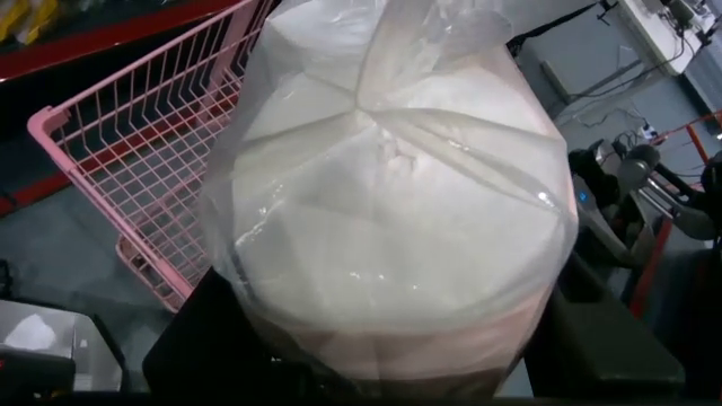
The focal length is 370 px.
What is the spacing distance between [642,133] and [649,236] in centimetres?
103.6

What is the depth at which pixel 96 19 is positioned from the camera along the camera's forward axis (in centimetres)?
71.0

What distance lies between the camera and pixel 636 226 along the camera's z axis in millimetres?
1699

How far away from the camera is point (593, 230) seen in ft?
5.233

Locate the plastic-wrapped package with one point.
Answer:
[395, 226]

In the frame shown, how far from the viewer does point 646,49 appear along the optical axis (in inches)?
57.47

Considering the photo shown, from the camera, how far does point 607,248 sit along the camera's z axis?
1.631 metres

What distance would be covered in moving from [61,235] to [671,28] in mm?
2306

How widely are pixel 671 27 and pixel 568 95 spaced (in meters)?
0.593

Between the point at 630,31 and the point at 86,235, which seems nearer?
the point at 86,235

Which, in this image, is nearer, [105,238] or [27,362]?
[27,362]

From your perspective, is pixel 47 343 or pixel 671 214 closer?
pixel 47 343

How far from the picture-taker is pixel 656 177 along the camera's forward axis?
1.589 metres

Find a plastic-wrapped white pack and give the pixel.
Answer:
[395,192]

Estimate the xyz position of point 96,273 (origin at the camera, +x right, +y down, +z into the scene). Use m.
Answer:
(-0.697, 0.180, 0.981)

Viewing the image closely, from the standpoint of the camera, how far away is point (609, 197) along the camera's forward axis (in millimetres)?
1639

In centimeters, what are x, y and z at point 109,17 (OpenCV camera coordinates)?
(-49.0, -37.3, 72.4)

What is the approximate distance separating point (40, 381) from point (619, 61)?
3290 millimetres

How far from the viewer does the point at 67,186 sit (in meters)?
0.993
